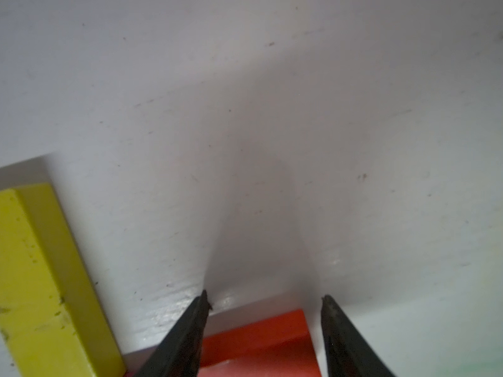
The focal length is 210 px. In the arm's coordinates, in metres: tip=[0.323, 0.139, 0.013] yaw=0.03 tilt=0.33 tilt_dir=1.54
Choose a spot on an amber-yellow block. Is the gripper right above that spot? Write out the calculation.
Amber-yellow block: at (17, 249)
Where the gripper would land: (259, 302)
Gap right in the image ≈ -0.087 m
Gap up in the image ≈ 0.032 m
Image right, in the arm's axes = (cos(yaw), sin(yaw)) = (cos(0.03), sin(0.03)) = (1.000, 0.030)
Image up, in the arm's axes = (-sin(yaw), cos(yaw)) = (-0.030, 1.000)
Move = gap right · image right + gap up · image up = -0.087 · (1.000, 0.030) + 0.032 · (-0.030, 1.000) = (-0.088, 0.029) m
New position = tip + move = (0.323, 0.139) + (-0.088, 0.029) = (0.235, 0.168) m
Length of the move = √((-0.088)² + 0.029²) = 0.093 m
Lined up (within 0.02 m)? 0.093 ≥ 0.02, so no
